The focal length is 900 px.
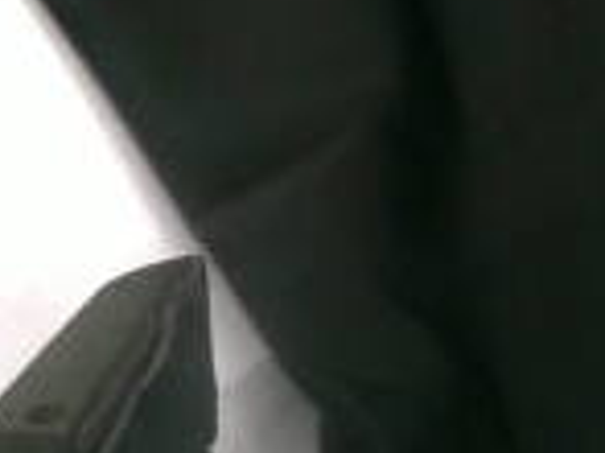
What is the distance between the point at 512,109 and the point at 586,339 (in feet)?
0.14

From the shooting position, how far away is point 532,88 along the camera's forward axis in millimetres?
153

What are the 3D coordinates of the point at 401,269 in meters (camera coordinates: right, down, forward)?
(0.015, 0.006, 0.130)

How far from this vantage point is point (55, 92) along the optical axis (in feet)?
0.47

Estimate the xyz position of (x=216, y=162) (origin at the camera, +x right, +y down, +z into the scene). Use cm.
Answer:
(-1.2, -0.9, 13.5)

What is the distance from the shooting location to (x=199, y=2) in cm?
14.8

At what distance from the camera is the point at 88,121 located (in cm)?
14.3

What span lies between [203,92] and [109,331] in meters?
0.07

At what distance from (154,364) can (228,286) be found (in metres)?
0.05

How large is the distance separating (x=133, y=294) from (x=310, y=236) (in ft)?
0.14

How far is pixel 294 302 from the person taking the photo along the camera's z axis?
12.5 centimetres

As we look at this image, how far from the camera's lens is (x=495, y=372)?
0.419ft

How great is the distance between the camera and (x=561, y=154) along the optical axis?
0.481 ft

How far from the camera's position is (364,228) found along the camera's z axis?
0.13 m

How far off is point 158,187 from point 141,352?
0.06 metres

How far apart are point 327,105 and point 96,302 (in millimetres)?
59

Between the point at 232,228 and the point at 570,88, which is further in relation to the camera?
the point at 570,88

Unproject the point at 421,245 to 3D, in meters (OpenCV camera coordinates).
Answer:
(0.018, 0.003, 0.134)

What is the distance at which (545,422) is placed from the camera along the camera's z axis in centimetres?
12.5
